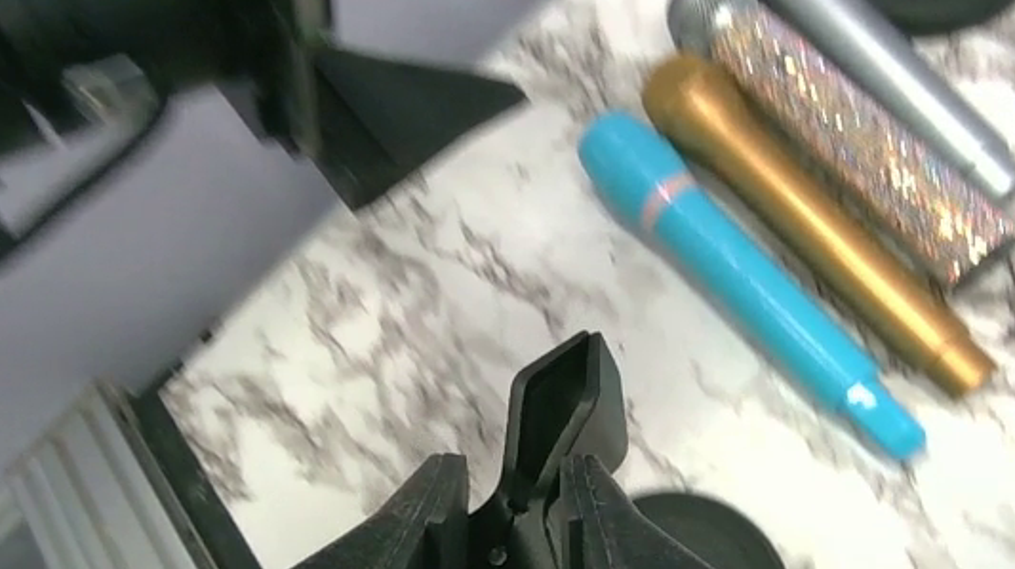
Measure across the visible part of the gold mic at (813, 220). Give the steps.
Physical size ≈ 22.7 cm
Edge pixels: (658, 66), (978, 385)
Size in pixels = √((978 − 658)² + (385 − 66)²) = 452 px
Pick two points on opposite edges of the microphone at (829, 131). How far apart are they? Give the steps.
Physical size ≈ 3.8 cm
Edge pixels: (810, 154), (865, 93)
Size in pixels = √((865 − 810)² + (154 − 93)²) = 82 px
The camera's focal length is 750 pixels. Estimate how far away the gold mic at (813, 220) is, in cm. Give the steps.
Depth = focal length × physical size / size in pixels = 750 × 22.7 / 452 = 37.7 cm
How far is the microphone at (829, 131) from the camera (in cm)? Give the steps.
Depth = focal length × physical size / size in pixels = 750 × 3.8 / 82 = 34.8 cm
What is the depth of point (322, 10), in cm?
19.9
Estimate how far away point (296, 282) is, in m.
0.499
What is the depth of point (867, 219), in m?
0.366
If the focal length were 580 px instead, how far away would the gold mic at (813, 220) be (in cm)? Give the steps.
Depth = focal length × physical size / size in pixels = 580 × 22.7 / 452 = 29.1 cm
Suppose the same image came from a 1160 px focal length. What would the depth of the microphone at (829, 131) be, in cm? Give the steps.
Depth = focal length × physical size / size in pixels = 1160 × 3.8 / 82 = 53.8 cm
